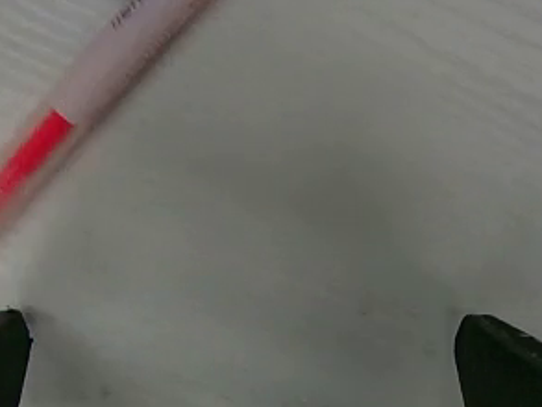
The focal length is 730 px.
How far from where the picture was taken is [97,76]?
141 mm

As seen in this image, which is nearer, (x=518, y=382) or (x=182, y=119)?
(x=518, y=382)

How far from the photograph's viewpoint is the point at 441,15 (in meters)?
0.142

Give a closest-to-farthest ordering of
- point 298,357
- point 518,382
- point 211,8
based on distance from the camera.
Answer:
point 518,382 < point 211,8 < point 298,357

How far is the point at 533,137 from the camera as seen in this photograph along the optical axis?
14.9cm

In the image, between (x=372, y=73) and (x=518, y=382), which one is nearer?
(x=518, y=382)

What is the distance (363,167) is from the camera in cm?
14.9

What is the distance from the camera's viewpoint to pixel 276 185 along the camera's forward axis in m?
0.149

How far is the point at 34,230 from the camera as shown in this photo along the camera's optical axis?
0.149m

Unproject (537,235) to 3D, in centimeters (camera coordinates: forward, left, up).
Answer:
(15.5, -5.6, -0.7)

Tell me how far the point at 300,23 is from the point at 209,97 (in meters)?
0.022

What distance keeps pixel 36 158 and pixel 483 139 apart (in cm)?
9.0

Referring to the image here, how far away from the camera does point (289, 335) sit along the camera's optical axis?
0.158 m

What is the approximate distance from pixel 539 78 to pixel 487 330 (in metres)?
0.051

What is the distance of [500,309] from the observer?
0.159 m

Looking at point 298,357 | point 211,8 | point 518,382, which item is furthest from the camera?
point 298,357

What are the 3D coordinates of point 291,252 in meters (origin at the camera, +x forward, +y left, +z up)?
(0.153, -0.004, -0.010)

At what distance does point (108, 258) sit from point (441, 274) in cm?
7.0

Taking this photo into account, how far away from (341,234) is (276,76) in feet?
0.115

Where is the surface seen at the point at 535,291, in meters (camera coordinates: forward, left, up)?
(0.158, -0.057, -0.019)

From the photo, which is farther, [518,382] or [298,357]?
[298,357]

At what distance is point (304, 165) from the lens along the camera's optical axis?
148mm

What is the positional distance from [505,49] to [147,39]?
0.069m
